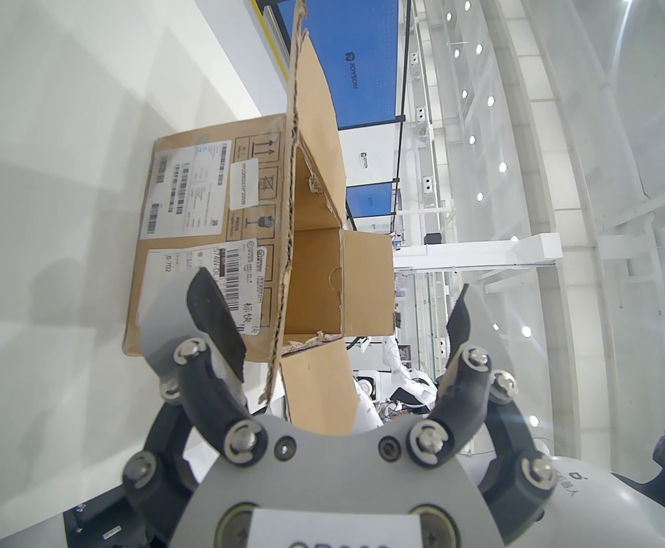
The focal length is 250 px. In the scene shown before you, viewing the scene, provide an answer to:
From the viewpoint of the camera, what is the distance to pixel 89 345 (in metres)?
0.199

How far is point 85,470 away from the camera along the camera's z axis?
0.186 m

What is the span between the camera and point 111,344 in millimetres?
217

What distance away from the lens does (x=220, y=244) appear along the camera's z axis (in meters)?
0.226

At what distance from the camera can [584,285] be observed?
12.711ft

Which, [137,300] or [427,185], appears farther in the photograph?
[427,185]

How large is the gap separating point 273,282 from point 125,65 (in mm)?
270

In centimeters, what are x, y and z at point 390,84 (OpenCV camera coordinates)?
(51.9, -193.9, 246.6)

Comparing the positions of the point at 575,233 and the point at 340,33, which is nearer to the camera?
the point at 340,33

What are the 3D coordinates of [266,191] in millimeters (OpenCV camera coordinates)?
(-66, -76, 225)

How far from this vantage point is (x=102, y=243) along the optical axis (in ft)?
0.698

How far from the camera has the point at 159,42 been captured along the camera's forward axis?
263 mm

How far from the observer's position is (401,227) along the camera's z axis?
623.5 cm

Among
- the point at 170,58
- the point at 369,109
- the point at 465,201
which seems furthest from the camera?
the point at 465,201

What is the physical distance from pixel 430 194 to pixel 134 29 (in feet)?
21.410

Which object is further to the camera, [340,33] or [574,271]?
[574,271]

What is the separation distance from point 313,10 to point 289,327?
2.555m

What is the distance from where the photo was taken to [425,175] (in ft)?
19.555

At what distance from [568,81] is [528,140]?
42.06 inches

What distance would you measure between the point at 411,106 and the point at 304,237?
642.5 centimetres

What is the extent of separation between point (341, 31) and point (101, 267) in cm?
270.0

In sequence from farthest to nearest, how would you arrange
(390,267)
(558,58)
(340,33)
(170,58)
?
(558,58)
(340,33)
(390,267)
(170,58)

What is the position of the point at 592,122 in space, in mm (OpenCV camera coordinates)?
(3915, -2354, 3445)
